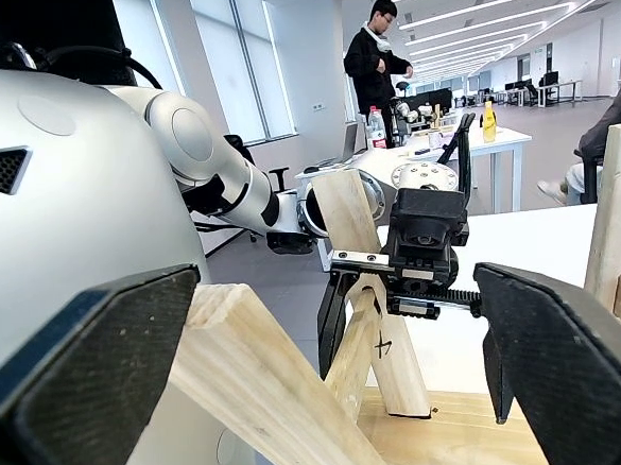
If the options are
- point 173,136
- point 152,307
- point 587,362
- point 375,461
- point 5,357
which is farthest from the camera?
point 173,136

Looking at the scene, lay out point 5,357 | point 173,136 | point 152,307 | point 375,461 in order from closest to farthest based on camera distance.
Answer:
point 152,307, point 5,357, point 375,461, point 173,136

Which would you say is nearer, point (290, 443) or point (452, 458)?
point (290, 443)

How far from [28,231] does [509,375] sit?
0.637ft

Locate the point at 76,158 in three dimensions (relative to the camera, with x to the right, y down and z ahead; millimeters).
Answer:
(-122, -38, 180)

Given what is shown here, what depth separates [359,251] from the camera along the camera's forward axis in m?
0.270

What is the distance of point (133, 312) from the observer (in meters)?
0.069

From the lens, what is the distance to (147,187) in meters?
0.210

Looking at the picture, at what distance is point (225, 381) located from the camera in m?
0.119

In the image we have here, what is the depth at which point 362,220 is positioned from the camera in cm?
26.4

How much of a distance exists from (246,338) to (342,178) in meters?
0.176

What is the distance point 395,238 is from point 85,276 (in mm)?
181

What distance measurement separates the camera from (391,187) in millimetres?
295

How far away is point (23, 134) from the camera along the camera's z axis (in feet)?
0.544

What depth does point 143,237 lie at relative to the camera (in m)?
0.199

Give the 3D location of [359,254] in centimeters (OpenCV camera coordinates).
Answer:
(3.6, 1.6, 23.1)

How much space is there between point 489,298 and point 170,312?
0.088 meters

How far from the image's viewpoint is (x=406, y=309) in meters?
0.237

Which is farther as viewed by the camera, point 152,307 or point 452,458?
point 452,458

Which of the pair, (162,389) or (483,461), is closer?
(162,389)

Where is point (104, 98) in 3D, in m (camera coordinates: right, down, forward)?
(-0.129, -0.083, 0.217)

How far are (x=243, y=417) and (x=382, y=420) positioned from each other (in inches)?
9.58

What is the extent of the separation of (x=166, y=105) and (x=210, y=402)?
242 millimetres
